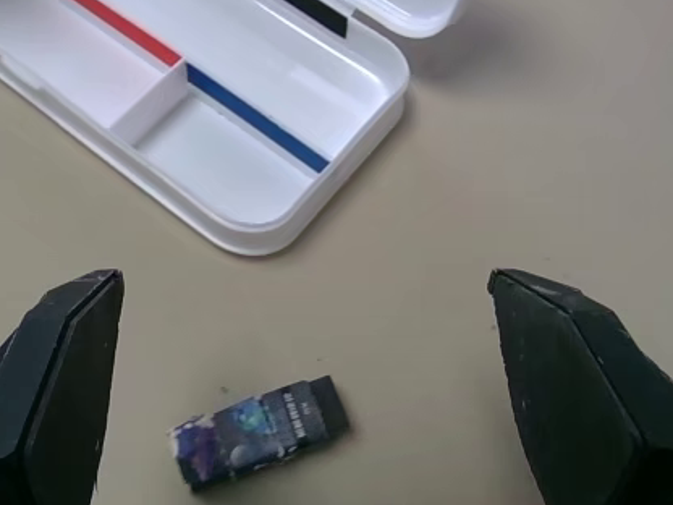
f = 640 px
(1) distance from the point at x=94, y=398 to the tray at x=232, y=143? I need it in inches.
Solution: 4.5 inches
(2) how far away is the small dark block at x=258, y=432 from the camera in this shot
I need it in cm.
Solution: 15.8 centimeters
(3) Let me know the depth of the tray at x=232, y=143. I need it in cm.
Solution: 19.8 centimeters
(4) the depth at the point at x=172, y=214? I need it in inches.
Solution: 7.5 inches
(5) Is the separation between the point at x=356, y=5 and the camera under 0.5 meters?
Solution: Yes
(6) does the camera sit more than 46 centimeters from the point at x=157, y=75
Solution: No
